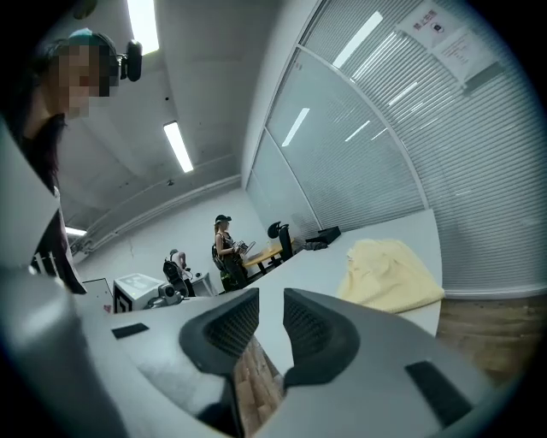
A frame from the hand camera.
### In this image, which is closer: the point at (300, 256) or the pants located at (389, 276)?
the pants located at (389, 276)

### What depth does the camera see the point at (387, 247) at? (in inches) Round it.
17 in

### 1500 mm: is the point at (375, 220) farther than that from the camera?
no

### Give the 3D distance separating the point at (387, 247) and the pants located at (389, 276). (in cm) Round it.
20 cm

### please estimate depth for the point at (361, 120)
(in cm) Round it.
64 cm

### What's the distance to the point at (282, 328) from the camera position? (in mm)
349 mm

